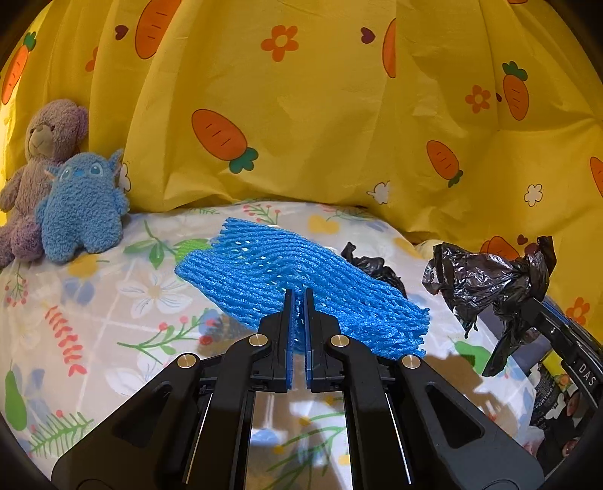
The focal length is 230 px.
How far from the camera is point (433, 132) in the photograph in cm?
46.3

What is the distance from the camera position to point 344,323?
0.392 ft

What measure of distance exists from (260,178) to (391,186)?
0.934 feet

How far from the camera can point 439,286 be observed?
0.503 ft

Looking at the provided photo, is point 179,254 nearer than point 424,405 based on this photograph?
No

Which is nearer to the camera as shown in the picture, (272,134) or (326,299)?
(326,299)

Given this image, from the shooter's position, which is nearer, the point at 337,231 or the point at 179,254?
the point at 179,254

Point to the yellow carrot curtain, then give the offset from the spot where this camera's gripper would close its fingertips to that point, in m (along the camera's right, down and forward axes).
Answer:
(320, 113), offset (0.040, -0.257, 0.229)

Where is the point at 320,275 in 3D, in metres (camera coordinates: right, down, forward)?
(0.013, 0.021, 0.133)

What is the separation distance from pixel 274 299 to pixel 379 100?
368mm

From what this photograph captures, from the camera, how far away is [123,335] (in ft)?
0.60

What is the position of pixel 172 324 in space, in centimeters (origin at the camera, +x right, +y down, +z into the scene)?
(-14.1, 9.4, 21.6)

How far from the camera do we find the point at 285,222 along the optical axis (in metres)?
0.43

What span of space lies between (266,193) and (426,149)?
0.42m

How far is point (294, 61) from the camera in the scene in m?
0.32

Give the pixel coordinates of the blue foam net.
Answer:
[302, 283]

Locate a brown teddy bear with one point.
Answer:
(42, 151)

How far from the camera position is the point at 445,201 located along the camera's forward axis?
57.6 centimetres

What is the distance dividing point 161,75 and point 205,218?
268 mm

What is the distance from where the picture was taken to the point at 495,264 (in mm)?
131
